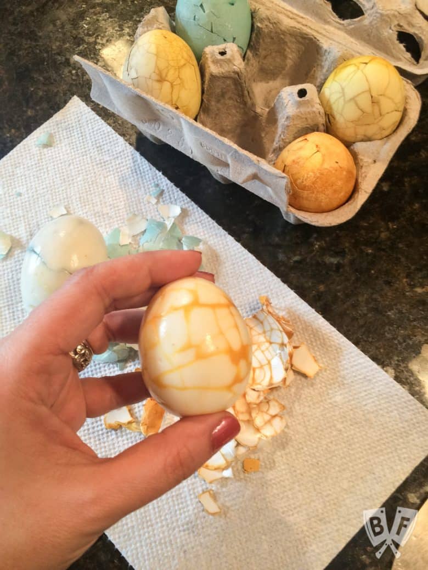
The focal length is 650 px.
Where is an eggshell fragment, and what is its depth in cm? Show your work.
Pixel: (269, 347)
Opposite edges: (268, 299), (269, 388)
Size in the image = sqrt((269 - 268)^2 + (388 - 299)^2) = 89 px
Real size: about 4.4 cm
Distance = focal length * real size / size in the image = 650 * 4.4 / 89 = 32.1 cm
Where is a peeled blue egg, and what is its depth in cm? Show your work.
Pixel: (58, 257)
Opposite edges: (21, 294), (91, 223)
Size in the image = sqrt((91 - 21)^2 + (294 - 223)^2) = 100 px
Real size: about 4.8 cm
Distance = focal length * real size / size in the image = 650 * 4.8 / 100 = 31.2 cm
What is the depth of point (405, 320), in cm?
33.0
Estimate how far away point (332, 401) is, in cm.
32.0
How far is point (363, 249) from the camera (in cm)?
34.4
